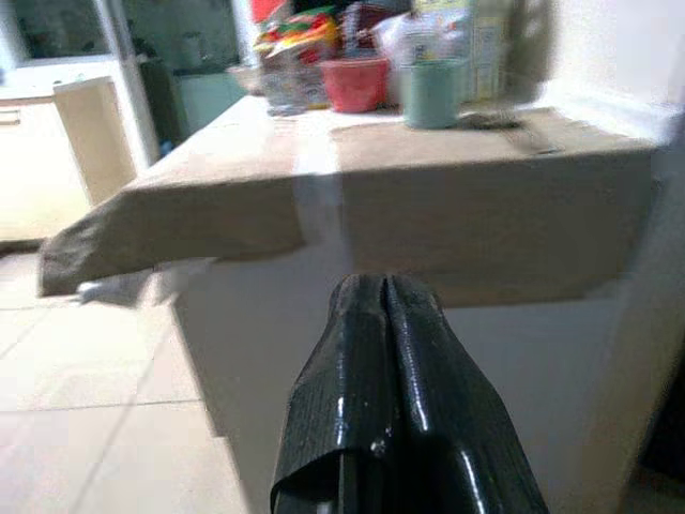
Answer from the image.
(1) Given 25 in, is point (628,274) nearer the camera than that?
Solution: Yes.
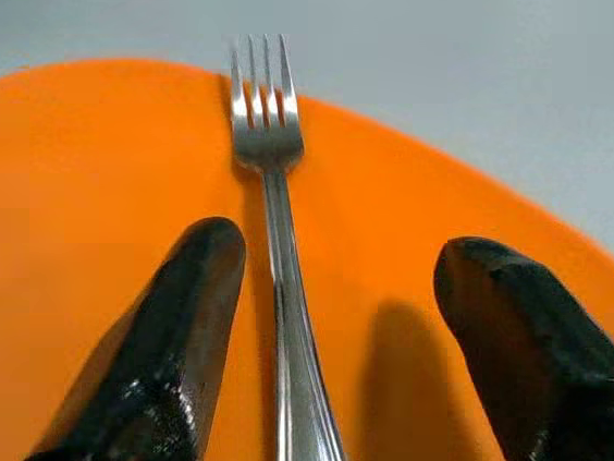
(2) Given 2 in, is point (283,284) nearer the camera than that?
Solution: No.
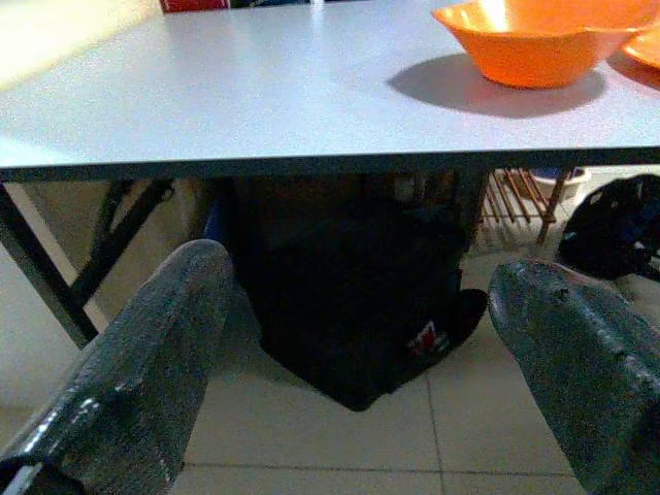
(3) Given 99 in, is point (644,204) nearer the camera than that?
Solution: Yes.
